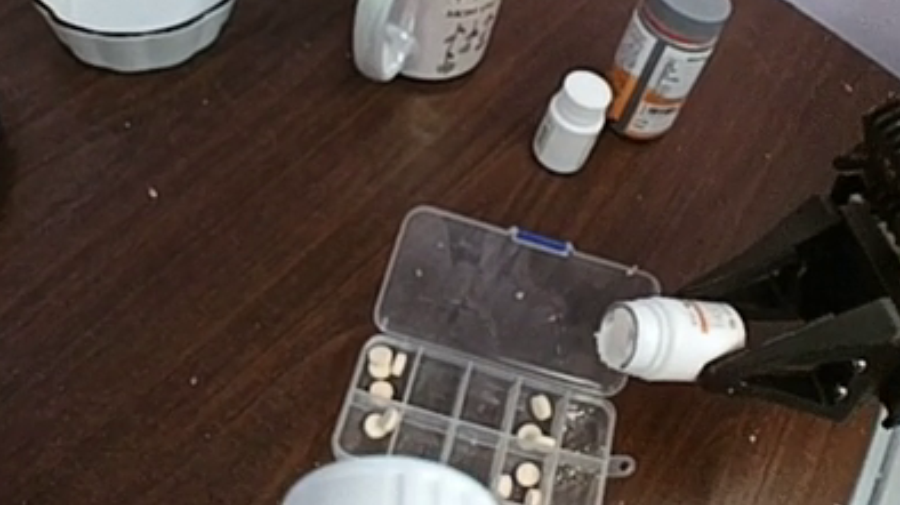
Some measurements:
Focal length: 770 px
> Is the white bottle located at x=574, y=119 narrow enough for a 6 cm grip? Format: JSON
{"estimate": true}
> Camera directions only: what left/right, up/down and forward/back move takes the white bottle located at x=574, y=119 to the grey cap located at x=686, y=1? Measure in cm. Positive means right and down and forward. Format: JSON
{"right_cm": 6.4, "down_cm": -6.8, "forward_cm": -1.9}
